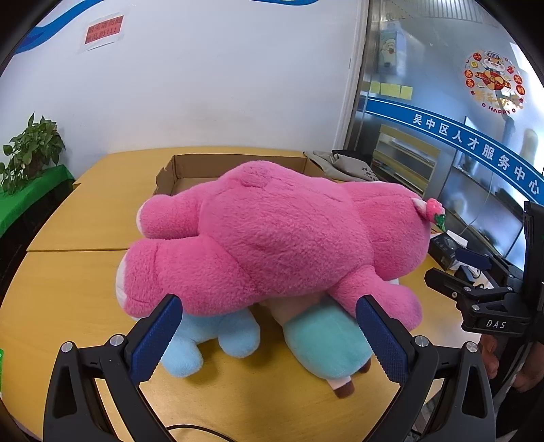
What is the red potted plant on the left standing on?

The plant is green, not red; it's on a green-covered surface.

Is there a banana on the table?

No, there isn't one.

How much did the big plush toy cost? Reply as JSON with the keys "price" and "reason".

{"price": null, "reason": "The photo doesn't show what the plush toy cost, so I can't tell."}

In this picture, how far from the camera is the light blue plush at (238, 335) (cm)? Just the number.

19

Determine whether the spot at pixel (309, 345) is positioned at a distance of less than 40 centimeters from the camera. Yes or no?

Yes

What is the depth value of the spot at pixel (122, 332) (cm)? Just the number.

22

Can you tell if the pink plush bear at (279, 245) is more than 8 centimeters away from the camera? Yes or no?

Yes

